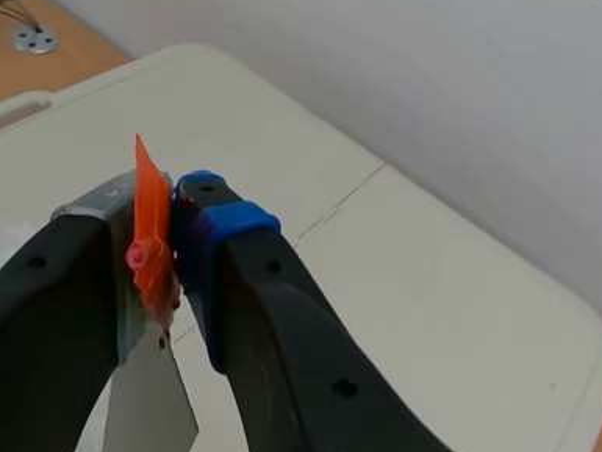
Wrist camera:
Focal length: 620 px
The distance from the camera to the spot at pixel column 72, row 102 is 56 cm.
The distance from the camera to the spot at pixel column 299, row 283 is 9 cm.
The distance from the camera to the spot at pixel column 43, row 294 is 8 cm.
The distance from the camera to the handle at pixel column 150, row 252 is 11 cm.
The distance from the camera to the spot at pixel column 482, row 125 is 70 cm.
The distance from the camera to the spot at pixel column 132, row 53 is 98 cm.
